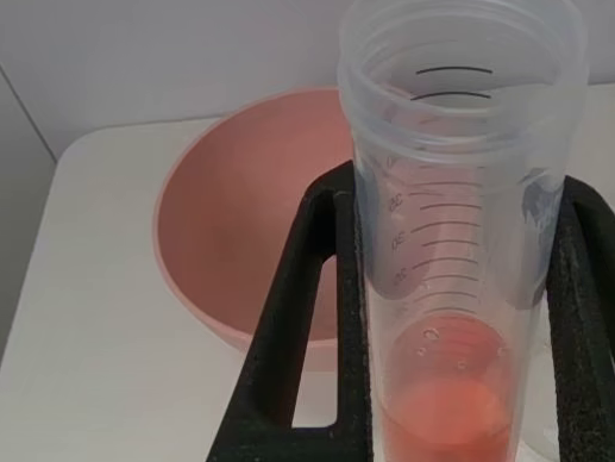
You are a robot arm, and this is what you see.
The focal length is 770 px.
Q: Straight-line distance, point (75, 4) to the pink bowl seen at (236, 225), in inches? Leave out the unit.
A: 6.0
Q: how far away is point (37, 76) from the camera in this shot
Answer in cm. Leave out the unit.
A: 46.9
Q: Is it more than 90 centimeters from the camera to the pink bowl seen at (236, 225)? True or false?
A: false
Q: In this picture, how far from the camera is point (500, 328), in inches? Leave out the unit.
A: 4.6
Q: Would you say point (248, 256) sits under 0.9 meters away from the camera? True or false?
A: true
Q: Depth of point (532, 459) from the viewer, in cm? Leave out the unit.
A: 34.1
